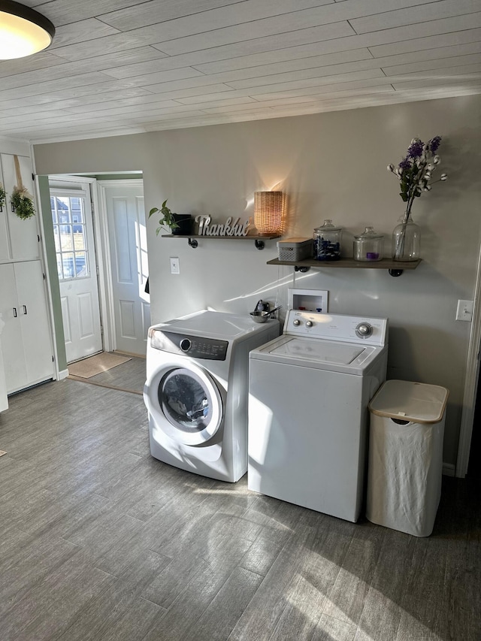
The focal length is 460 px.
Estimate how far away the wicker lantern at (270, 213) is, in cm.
293.2
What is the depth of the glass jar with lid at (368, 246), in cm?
266.8
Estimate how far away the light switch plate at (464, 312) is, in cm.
256.4
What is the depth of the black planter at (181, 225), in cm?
329.5
